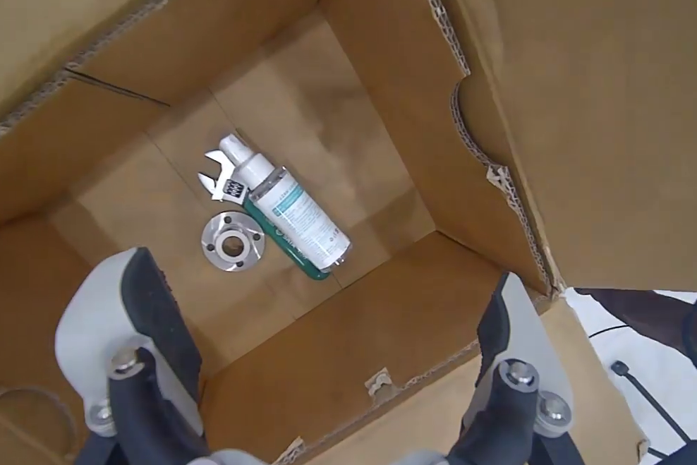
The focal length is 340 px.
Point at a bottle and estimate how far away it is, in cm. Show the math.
Pixel: (275, 192)
Opposite edges: (223, 137), (341, 261)
Size in pixels = sqrt((341 - 223)**2 + (261 - 137)**2) = 171 px
Real size ~ 13.8 cm
Distance = focal length * real size / size in pixels = 340 * 13.8 / 171 = 27.4 cm
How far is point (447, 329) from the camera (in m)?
0.234
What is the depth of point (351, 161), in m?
0.303
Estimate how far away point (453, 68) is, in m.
0.165
